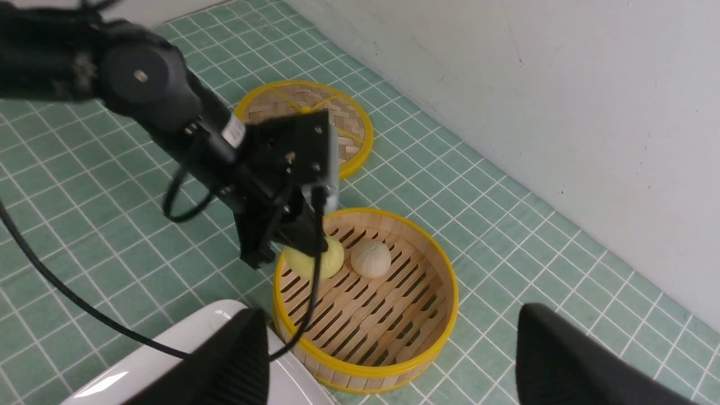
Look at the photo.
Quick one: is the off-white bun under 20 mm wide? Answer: no
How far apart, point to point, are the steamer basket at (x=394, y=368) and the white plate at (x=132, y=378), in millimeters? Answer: 280
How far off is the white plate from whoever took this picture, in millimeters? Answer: 550
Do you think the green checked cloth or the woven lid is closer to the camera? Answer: green checked cloth
